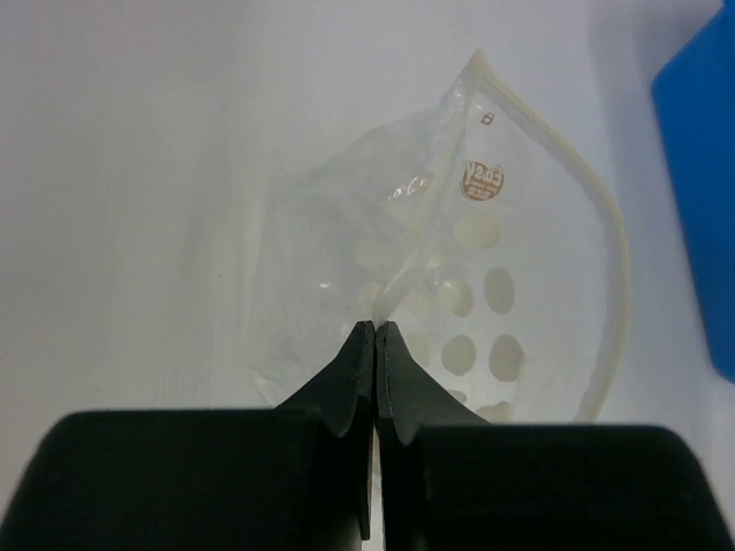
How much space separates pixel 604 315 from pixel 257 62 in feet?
1.333

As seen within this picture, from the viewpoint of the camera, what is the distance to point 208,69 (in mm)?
406

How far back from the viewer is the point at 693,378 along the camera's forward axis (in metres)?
0.435

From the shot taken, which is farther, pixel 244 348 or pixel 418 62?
pixel 418 62

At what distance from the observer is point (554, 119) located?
0.454 meters

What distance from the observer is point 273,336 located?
375 mm

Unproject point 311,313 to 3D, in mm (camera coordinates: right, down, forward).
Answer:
(-51, 31, 371)

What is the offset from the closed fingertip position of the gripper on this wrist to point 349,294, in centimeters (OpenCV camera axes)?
(-2.0, -0.4, 21.9)

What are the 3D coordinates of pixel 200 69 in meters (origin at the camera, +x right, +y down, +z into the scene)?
(-0.157, -0.188, 0.404)

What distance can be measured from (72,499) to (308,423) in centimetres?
1.8

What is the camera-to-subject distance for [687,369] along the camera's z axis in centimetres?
43.6

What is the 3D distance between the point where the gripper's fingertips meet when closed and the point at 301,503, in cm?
11.2

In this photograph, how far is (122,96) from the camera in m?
0.390

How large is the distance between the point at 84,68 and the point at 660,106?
56.0 cm

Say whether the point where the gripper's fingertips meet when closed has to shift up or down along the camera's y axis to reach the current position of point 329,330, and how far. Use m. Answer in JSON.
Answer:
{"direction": "down", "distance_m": 0.025}

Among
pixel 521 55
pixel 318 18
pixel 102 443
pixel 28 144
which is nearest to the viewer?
pixel 102 443

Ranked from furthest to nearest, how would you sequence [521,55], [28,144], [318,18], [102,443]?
[521,55], [318,18], [28,144], [102,443]

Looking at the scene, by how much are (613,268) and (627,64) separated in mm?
227

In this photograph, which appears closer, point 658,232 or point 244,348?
point 244,348

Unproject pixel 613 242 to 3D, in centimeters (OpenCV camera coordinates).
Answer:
(23.8, -3.3, 44.1)

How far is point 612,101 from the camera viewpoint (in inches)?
18.46

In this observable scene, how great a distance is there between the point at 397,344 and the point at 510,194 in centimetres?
34.8

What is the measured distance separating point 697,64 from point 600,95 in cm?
8.5

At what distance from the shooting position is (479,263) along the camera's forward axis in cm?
41.9

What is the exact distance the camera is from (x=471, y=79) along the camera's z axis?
1.447 ft

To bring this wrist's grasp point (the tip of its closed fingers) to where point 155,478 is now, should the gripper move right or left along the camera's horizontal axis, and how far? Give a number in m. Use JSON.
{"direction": "left", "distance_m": 0.016}

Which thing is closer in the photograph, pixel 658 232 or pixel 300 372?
pixel 300 372
